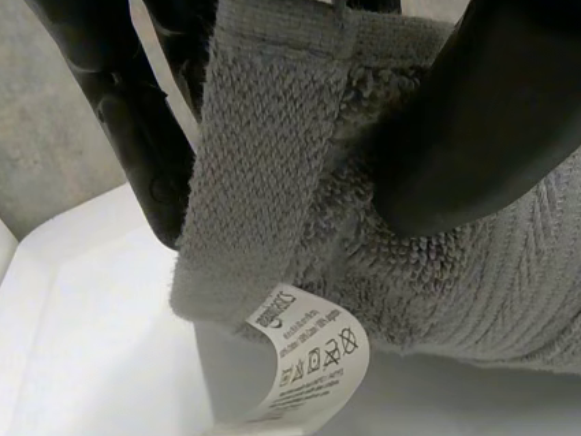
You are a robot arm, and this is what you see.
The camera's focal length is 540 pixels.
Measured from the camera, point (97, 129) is 66.0 centimeters away.
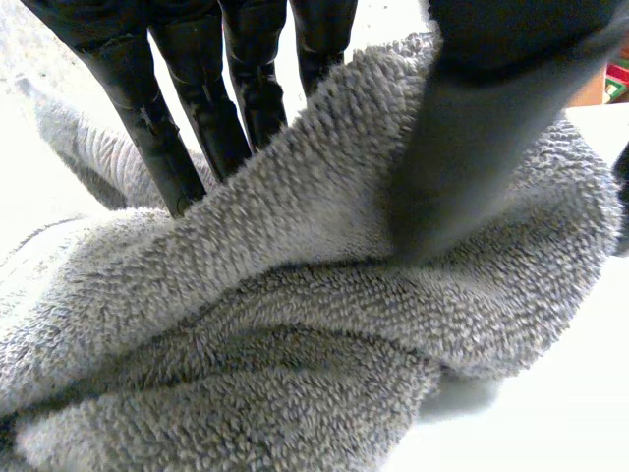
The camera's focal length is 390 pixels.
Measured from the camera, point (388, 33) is 84.9 centimeters away.
